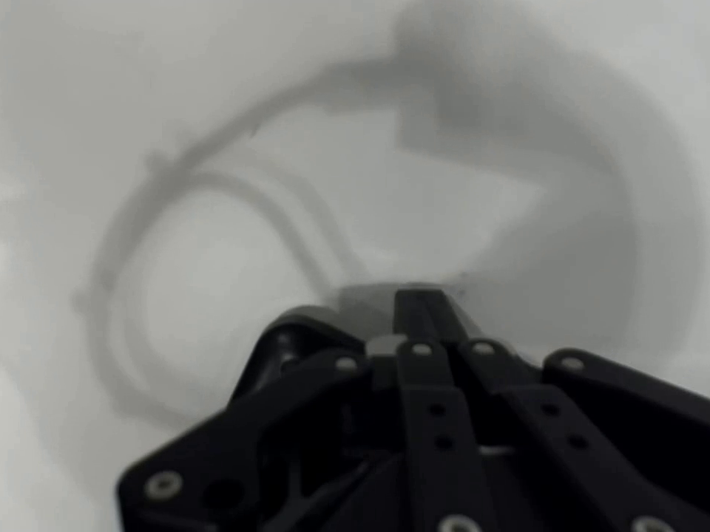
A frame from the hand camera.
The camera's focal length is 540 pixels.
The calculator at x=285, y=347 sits 16 centimeters from the camera.
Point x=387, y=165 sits 17 centimeters from the camera.
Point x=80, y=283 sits 18 centimeters from the camera.
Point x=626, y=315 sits 17 centimeters from the camera.
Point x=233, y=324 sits 18 centimeters from the camera.
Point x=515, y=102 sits 16 centimeters from the camera.
